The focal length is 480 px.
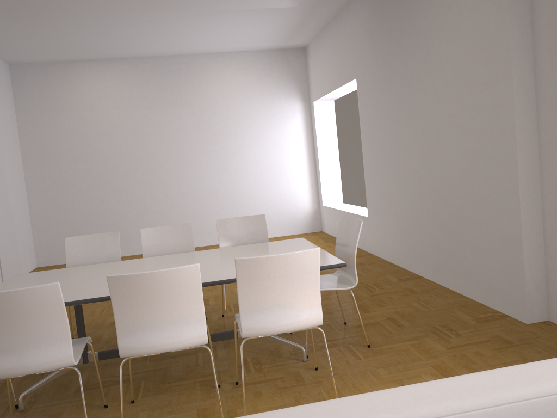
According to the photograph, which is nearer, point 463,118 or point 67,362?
point 67,362

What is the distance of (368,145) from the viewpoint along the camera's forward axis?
6.48 m

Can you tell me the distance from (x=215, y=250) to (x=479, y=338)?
216cm

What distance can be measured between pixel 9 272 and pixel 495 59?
7.02 meters

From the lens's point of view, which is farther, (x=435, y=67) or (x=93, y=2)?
(x=93, y=2)

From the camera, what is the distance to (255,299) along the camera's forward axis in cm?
267

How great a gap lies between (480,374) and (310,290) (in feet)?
5.23

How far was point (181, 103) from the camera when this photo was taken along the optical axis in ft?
28.6

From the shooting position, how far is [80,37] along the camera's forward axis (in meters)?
7.05

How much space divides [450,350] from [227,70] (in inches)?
268

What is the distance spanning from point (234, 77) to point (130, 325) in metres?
6.94

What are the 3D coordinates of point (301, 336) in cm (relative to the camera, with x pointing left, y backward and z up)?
(-18, -390, -111)

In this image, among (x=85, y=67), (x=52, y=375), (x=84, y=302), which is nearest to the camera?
(x=84, y=302)

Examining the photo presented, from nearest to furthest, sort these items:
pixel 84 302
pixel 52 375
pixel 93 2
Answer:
pixel 84 302 → pixel 52 375 → pixel 93 2

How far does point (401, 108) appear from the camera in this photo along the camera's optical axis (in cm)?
539

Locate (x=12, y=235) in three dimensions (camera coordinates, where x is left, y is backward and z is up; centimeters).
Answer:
(412, -747, -56)

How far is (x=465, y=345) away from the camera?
11.2 feet

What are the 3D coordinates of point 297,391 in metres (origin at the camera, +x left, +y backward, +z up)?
(-0.12, -2.97, -1.19)

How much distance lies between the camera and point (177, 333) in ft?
8.52

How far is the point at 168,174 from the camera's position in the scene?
28.7 ft

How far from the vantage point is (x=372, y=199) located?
258 inches

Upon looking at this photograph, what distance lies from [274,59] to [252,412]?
729 cm

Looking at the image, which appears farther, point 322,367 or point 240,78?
point 240,78
